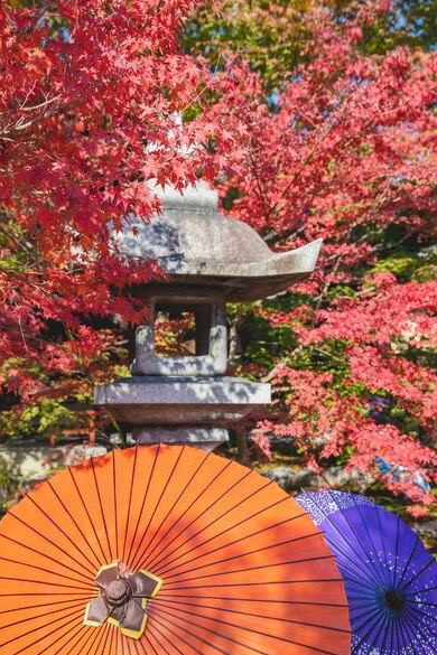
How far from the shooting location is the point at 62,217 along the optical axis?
2.74m

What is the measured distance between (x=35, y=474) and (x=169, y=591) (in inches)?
313

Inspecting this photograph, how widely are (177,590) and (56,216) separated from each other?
1942 millimetres

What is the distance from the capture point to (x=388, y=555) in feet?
7.91

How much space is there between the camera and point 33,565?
1.82m

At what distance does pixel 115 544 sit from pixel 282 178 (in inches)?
226

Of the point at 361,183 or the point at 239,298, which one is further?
the point at 361,183

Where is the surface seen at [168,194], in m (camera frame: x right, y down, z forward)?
(-0.38, -1.01, 4.10)

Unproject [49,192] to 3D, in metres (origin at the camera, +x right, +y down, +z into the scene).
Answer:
(-0.87, -0.70, 2.79)

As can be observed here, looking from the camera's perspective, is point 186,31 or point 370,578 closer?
point 370,578

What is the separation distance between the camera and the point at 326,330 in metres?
6.02

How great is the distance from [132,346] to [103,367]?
2183mm

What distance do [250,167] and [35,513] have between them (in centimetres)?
500

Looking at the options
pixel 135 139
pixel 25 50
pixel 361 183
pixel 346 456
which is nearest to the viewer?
pixel 25 50

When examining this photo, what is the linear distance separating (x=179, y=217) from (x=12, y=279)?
125cm

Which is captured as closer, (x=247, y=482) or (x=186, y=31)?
(x=247, y=482)

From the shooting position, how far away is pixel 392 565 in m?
2.37

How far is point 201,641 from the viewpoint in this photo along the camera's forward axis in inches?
62.6

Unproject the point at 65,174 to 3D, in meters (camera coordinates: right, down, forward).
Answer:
(-0.80, -0.80, 2.82)

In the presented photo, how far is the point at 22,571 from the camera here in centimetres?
181

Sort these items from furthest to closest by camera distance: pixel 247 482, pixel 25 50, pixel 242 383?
pixel 242 383
pixel 25 50
pixel 247 482

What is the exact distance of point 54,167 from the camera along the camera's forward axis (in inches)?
110

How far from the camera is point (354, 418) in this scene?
6.31m
